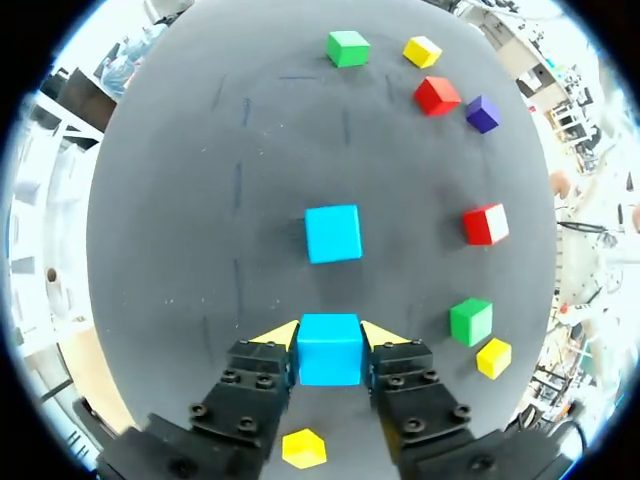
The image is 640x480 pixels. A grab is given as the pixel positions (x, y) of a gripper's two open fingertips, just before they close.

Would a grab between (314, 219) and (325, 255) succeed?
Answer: No

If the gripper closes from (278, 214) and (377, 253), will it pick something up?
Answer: Yes

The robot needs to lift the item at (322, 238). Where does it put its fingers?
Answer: [[289, 237], [366, 234]]

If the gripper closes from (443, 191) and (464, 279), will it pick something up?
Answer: No

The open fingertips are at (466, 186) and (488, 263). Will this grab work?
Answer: Yes

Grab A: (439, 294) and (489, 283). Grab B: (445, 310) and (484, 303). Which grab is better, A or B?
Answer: B

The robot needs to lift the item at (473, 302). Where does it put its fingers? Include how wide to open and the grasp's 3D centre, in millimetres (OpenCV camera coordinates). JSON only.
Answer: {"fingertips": [[434, 335], [490, 297]], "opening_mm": 76, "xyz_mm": [124, 65, 154]}

